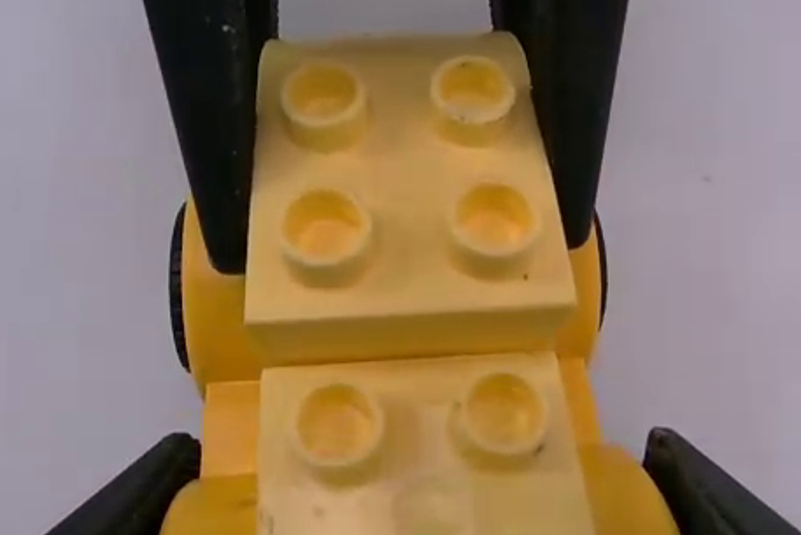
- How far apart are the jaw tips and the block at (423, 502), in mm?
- approximately 33 millimeters
